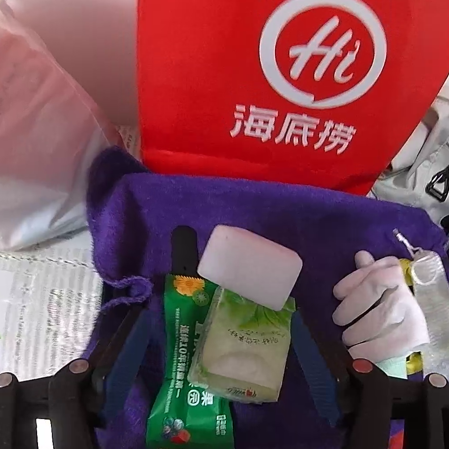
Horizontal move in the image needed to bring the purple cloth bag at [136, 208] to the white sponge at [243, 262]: right.
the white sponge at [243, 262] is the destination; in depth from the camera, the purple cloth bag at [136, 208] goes closer
